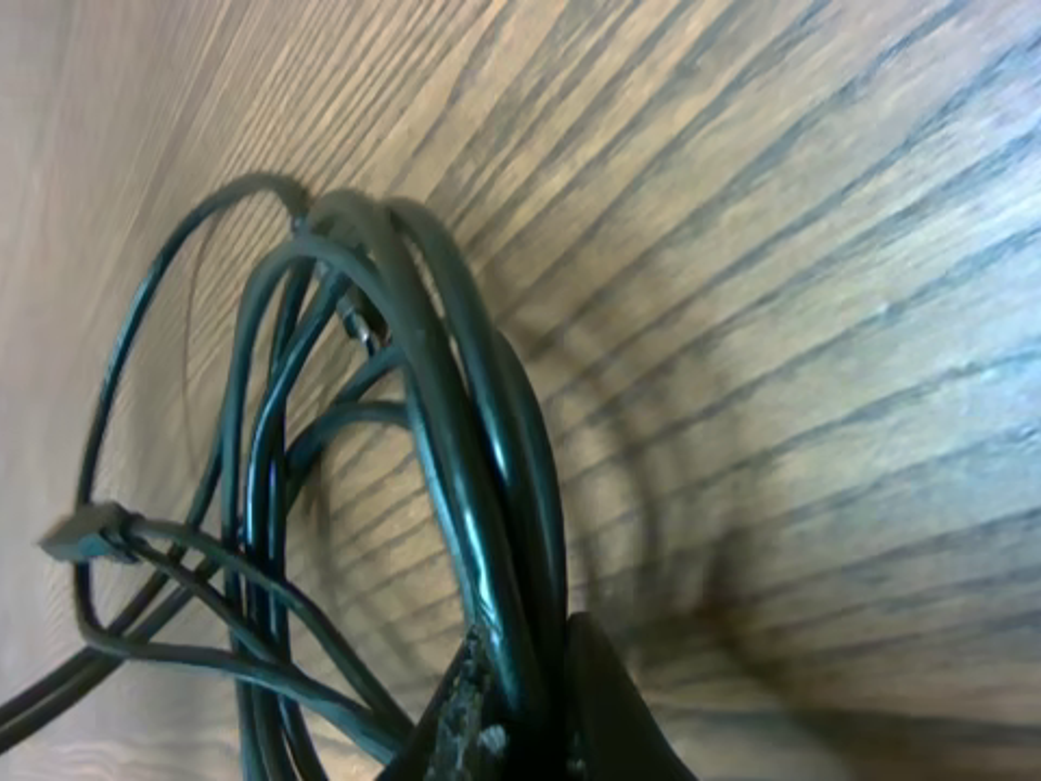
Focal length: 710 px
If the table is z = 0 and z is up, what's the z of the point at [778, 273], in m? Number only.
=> 0.000
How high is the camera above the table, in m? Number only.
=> 0.086
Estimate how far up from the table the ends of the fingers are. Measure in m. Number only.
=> 0.021
